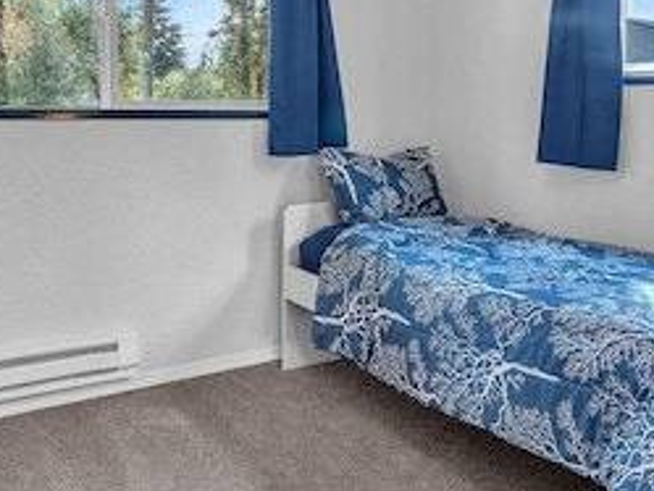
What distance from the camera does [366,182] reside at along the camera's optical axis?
11.0 feet

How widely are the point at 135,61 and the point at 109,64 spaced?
0.13 meters

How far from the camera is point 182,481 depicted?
7.82 ft

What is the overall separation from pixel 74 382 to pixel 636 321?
6.77 ft

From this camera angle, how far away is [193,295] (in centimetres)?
324

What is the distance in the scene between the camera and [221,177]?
323 centimetres

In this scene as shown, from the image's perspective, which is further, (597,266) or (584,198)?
(584,198)

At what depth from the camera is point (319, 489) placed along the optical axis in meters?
2.37

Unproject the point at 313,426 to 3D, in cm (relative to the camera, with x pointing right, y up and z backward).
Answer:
(-6, -66, -282)

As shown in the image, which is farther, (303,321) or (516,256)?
(303,321)

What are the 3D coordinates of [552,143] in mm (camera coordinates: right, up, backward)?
(960, 458, -3148)

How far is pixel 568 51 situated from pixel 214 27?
5.09 ft

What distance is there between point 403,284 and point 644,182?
111cm

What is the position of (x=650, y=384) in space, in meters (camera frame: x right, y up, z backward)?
(0.76, -0.32, -1.84)

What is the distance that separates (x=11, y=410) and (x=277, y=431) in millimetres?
1030

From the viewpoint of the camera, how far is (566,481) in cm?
248

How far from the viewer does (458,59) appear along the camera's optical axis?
367 centimetres

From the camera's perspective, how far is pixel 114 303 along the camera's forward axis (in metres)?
3.02

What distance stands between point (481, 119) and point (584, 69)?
667mm

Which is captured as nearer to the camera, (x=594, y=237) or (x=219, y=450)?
(x=219, y=450)

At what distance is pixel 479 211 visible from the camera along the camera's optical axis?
3689 mm
